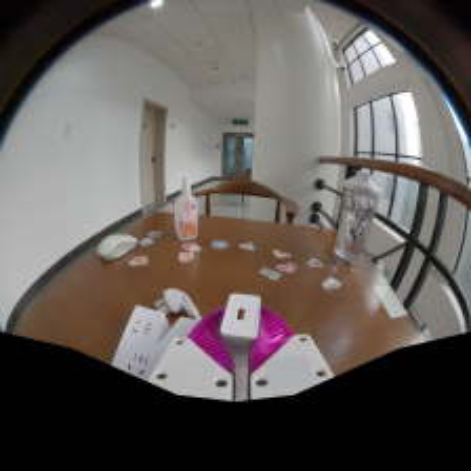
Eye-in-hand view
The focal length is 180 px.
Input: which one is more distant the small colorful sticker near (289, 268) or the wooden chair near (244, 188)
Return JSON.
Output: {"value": "wooden chair"}
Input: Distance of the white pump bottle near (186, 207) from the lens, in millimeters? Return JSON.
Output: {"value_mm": 402}
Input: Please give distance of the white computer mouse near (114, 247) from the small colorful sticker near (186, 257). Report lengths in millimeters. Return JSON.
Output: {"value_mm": 160}
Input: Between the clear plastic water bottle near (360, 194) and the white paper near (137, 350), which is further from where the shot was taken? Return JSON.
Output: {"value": "clear plastic water bottle"}
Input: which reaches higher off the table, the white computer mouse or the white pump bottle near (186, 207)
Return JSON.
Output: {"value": "white pump bottle"}
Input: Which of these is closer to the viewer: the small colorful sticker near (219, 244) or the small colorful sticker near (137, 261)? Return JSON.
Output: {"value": "small colorful sticker near (137, 261)"}
